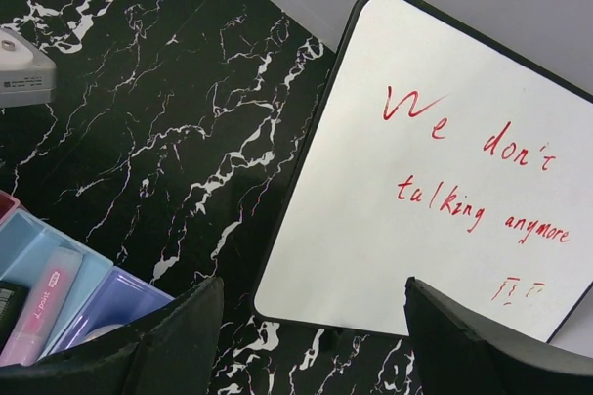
(1) side-to-side offset of the white board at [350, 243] from fingertips
Measure in millimeters.
Solution: right: 34
(2) How far forward, along the gripper's axis, is the light blue bin at [29, 240] from the tips of the jaws? Measure in millimeters. Number only.
Solution: 114
(3) Report the distance the white board lies ahead of the fingertips along the gripper's heading. Measure in millimeters. Number only.
Solution: 146
(4) 46 millimeters forward along the gripper axis — would that still leave it short of the purple bin at [138, 300]? Answer yes or no.
Solution: yes
